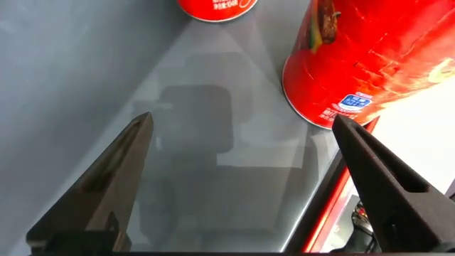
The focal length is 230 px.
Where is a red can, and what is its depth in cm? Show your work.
Position in the image: (212, 11)
Endpoints: (184, 11), (247, 11)
Span in the image = 247 - 184 = 63 px
Actual span ≈ 4.5 cm
Depth = focal length * actual span / span in the image = 230 * 4.5 / 63 = 16.4 cm
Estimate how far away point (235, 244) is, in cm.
12.8
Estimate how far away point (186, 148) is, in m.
0.144
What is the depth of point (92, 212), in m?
0.069
